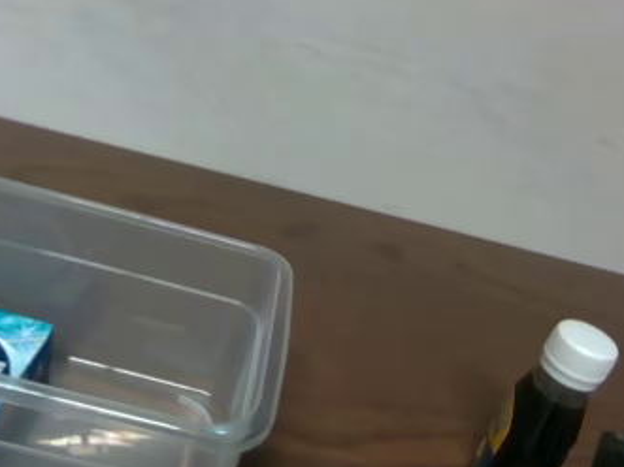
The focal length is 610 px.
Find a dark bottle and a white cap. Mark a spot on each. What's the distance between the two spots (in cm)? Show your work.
Dark bottle: at (530, 435), depth: about 29.4 cm
White cap: at (581, 349), depth: about 27.7 cm
Offset in the image plane: about 4.7 cm
Depth offset = 29.4 - 27.7 = 1.7 cm
Distance = sqrt(offset in the image plane^2 + depth offset^2) = sqrt(4.7^2 + 1.7^2) = 5.0 cm
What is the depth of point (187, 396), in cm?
34.4
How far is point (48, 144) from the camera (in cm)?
57.8
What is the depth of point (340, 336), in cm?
43.2
